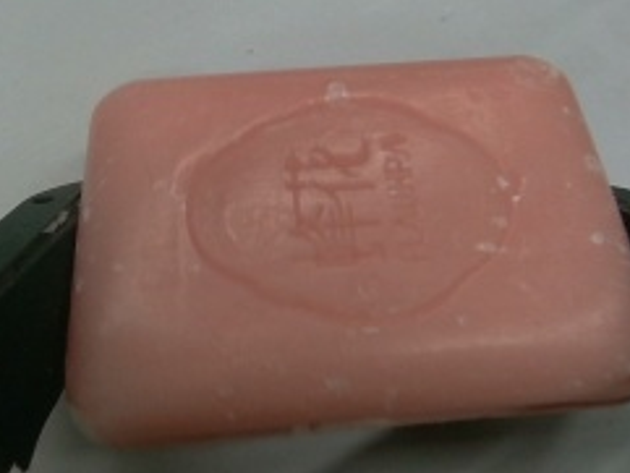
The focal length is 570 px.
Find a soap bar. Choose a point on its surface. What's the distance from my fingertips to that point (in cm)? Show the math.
Where the fingertips would meet: pixel (333, 218), depth ≈ 11.4 cm
Soap bar: pixel (356, 262), depth ≈ 6.8 cm
Forward = object depth - fingertip depth = 6.8 - 11.4 = -4.6 cm
Right of the fingertips ≈ -0.1 cm
Down from the fingertips ≈ 0.2 cm
Distance = sqrt(forward^2 + right^2 + down^2) = sqrt((-4.6)^2 + (-0.1)^2 + 0.2^2) = 4.6 cm
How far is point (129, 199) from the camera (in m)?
0.072
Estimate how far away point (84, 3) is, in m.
0.130
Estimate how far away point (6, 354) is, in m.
0.063
